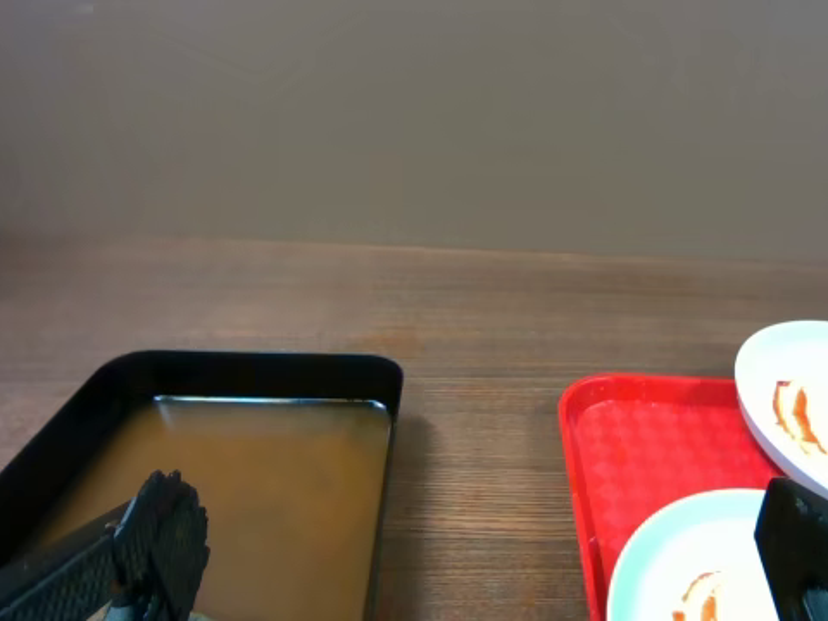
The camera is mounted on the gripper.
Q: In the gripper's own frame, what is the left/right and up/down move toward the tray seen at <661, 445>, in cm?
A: Right by 11.6 centimetres, down by 16.1 centimetres.
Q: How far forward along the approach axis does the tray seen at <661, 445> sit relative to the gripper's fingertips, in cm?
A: 21.2 centimetres.
